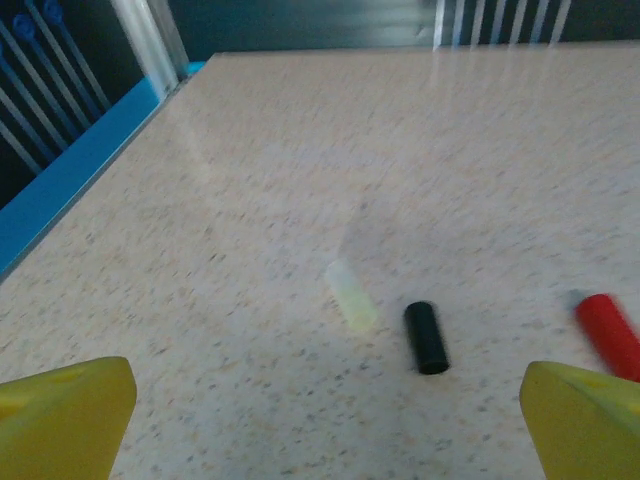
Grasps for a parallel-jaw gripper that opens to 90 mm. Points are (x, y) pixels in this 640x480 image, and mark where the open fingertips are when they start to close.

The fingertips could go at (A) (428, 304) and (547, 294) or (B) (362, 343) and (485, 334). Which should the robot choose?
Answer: B

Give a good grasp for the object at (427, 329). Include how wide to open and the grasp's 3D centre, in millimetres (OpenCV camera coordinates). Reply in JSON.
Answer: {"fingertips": [[384, 343], [462, 336]], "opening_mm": 37, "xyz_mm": [50, 48, 186]}

